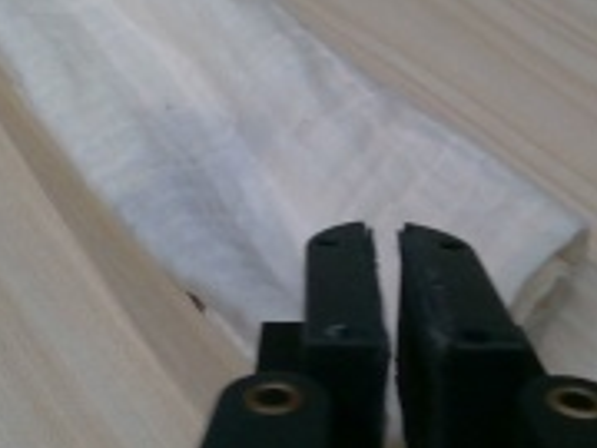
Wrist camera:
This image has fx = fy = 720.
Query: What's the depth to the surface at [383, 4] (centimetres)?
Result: 21.5
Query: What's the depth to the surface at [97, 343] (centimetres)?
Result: 15.6
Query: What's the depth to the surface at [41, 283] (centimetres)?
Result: 16.5
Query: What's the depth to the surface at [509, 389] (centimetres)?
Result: 7.2
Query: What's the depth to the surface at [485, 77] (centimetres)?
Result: 19.6
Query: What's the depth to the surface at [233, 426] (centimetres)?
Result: 6.4
